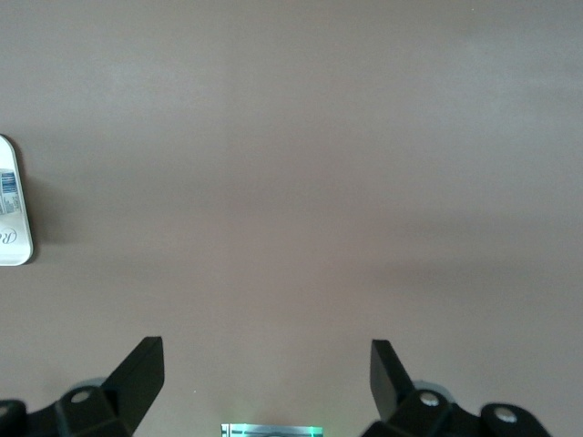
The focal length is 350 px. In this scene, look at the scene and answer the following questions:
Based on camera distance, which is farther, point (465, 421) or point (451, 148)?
point (451, 148)

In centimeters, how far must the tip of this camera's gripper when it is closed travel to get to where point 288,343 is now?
50.1

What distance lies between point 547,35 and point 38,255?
2.882ft

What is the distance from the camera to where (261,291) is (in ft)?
2.010

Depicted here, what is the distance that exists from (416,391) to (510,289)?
60.2cm

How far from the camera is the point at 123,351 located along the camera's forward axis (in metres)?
0.647

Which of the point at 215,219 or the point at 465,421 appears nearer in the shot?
the point at 465,421

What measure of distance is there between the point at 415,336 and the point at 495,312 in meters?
0.144

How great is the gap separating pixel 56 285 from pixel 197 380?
304mm

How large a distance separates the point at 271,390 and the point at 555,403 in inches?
20.99

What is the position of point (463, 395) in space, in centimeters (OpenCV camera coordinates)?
(31.9, 33.1, 65.7)

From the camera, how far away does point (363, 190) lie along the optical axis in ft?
1.861

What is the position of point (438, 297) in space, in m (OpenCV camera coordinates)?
(0.251, 0.134, 0.610)

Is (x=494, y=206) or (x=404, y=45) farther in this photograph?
(x=494, y=206)

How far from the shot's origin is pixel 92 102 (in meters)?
0.541

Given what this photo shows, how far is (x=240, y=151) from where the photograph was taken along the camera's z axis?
55.6 cm

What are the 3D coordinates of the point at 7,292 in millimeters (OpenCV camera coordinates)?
(-508, 129, 620)

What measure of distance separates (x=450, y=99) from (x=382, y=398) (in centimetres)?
51.8

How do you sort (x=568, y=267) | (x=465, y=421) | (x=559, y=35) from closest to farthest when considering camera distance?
(x=465, y=421)
(x=559, y=35)
(x=568, y=267)

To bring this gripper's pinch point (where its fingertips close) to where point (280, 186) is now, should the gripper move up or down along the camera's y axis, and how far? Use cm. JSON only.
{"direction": "up", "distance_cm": 11.4}

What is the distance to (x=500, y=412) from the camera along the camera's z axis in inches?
3.78

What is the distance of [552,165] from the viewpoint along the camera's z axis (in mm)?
552

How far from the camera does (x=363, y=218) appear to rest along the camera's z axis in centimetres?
57.9

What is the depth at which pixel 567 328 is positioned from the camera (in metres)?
0.620

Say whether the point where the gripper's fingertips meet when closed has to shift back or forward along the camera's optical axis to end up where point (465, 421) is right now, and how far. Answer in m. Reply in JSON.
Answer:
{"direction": "back", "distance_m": 0.062}

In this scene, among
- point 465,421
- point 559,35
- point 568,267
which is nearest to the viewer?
point 465,421

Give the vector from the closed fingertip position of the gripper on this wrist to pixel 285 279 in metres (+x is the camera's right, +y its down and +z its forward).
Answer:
(-0.003, 0.042, 0.442)
